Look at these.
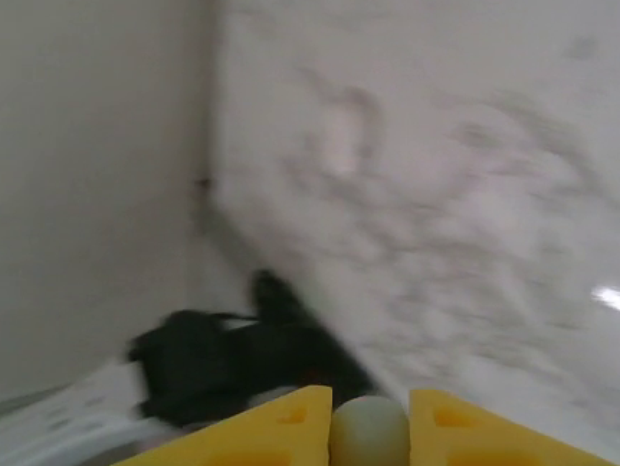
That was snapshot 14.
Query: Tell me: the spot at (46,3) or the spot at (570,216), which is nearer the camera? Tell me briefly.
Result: the spot at (570,216)
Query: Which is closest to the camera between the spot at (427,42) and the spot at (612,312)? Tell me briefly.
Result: The spot at (612,312), I think.
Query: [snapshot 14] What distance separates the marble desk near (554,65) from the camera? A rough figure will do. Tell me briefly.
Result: The camera is 268 millimetres from the marble desk near (554,65).
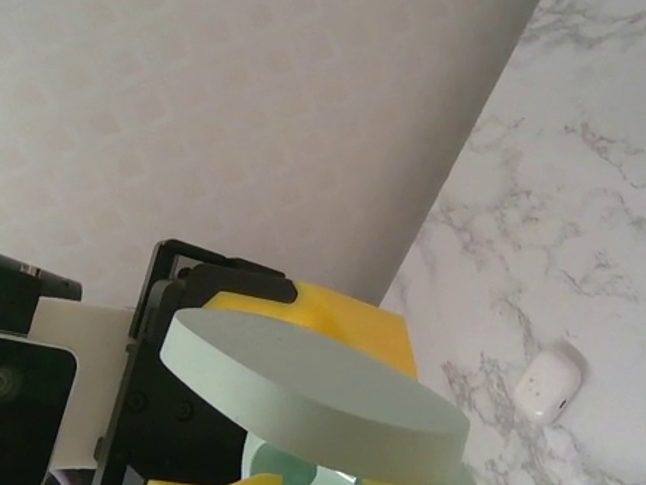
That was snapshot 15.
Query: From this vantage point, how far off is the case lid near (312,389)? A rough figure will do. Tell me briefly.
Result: 76 millimetres.
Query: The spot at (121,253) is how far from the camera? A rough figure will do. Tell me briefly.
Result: It's about 662 millimetres away.
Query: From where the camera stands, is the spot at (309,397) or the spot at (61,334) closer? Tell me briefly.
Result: The spot at (309,397) is nearer the lens.
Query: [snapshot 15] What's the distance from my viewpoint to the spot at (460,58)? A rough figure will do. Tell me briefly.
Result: The depth is 724 millimetres.
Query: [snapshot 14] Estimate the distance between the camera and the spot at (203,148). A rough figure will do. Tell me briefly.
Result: Roughly 760 millimetres from the viewpoint.
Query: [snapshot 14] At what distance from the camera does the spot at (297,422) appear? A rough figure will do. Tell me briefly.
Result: Roughly 81 millimetres from the viewpoint.
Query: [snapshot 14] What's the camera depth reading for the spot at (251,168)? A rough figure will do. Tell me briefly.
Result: About 614 millimetres from the camera.
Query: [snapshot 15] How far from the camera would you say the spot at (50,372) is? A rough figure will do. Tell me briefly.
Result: 145 millimetres or so.
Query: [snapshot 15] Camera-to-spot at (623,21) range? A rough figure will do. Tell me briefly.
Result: It's about 534 millimetres away.
